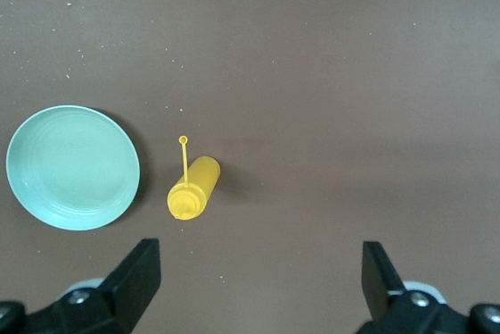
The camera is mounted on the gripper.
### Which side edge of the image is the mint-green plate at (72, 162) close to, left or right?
left

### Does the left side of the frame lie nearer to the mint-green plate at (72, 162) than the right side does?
yes

